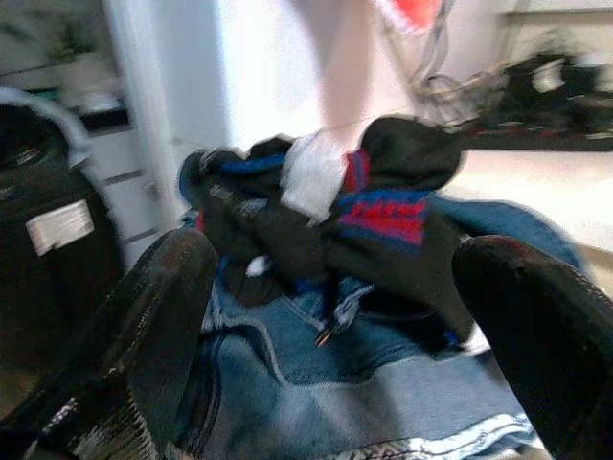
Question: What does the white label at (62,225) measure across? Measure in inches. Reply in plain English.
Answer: The real-world width of the white label at (62,225) is close to 1.9 in.

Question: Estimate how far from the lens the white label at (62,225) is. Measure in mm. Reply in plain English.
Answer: The white label at (62,225) appears at a camera distance of 501 mm.

